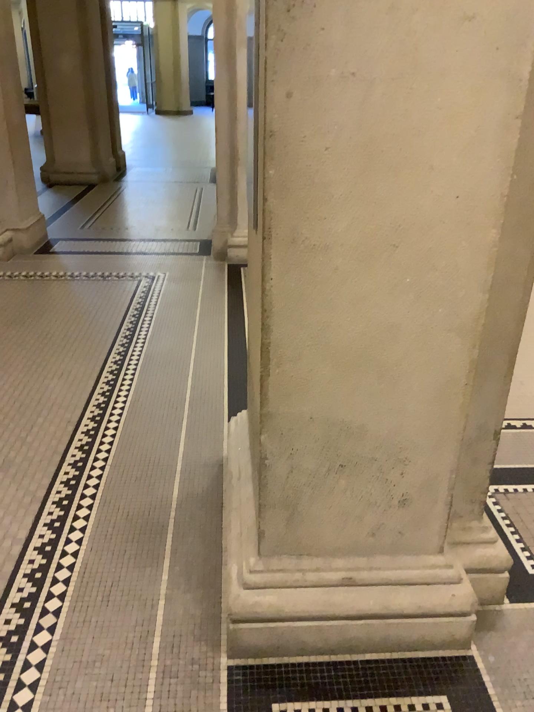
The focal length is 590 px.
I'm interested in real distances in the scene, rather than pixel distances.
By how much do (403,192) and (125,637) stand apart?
1.48 meters

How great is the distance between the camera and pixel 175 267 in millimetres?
4828

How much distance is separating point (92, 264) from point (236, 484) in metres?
3.36

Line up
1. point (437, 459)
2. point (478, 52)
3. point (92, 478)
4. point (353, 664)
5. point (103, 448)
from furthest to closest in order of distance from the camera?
point (103, 448) > point (92, 478) > point (353, 664) > point (437, 459) > point (478, 52)

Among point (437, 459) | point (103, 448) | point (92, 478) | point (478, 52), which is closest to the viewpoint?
point (478, 52)

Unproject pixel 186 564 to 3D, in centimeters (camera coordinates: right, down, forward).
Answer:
(-27, 75, 205)

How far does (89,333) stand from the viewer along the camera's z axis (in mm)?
3803

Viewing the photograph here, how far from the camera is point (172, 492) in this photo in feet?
7.84

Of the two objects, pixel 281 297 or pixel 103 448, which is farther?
pixel 103 448

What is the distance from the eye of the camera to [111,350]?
3.58 m

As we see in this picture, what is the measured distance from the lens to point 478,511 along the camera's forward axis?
187cm

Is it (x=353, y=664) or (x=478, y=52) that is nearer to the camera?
(x=478, y=52)

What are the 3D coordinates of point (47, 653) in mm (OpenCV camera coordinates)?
(-632, 883, 1712)

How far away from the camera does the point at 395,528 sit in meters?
1.69

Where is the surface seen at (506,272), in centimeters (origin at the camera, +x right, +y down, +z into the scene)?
(60, -19, 148)

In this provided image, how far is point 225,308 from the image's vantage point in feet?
13.7

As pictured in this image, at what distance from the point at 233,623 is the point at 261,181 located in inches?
48.3

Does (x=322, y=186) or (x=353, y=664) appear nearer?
(x=322, y=186)

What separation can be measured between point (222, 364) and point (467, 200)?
2.26 metres

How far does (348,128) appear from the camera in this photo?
1221 mm

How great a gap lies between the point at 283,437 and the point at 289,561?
414mm

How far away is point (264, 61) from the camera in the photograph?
1.18 m

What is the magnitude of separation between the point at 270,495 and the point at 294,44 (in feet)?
3.57
